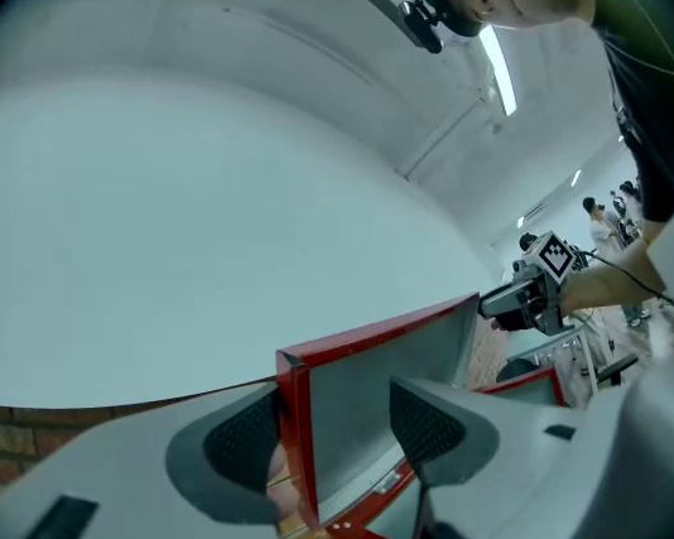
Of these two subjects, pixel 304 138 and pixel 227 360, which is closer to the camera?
pixel 227 360

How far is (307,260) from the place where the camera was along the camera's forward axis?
404 millimetres

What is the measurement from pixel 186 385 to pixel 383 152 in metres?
2.355

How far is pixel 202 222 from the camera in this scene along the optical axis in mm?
307

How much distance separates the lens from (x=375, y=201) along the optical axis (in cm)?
89.2

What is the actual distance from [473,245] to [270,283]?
3.413 metres

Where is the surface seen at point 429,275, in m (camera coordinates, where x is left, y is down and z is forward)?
(-0.404, 0.023, 0.783)

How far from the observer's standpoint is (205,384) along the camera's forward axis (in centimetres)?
17.9

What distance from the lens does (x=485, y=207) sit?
2.795 metres

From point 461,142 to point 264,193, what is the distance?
2.919m

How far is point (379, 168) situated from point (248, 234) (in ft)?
4.574

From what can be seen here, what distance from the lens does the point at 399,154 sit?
6.542 ft

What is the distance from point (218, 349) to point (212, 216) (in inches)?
9.93

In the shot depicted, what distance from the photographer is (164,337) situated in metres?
0.181

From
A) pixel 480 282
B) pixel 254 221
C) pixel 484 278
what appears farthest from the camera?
pixel 484 278

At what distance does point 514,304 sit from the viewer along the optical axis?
235 mm

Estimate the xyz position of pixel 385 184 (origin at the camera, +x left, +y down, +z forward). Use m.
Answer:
(-0.321, -0.567, 1.208)

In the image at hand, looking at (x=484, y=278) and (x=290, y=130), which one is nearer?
(x=290, y=130)

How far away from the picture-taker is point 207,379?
0.185 meters

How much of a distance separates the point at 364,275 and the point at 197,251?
0.373m

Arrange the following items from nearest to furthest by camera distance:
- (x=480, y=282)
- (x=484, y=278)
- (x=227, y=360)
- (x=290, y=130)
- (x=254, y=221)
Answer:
(x=227, y=360)
(x=254, y=221)
(x=290, y=130)
(x=480, y=282)
(x=484, y=278)

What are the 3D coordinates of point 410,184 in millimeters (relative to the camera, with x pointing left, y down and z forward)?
(-785, -917, 1903)

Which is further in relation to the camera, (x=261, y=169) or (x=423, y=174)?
(x=423, y=174)
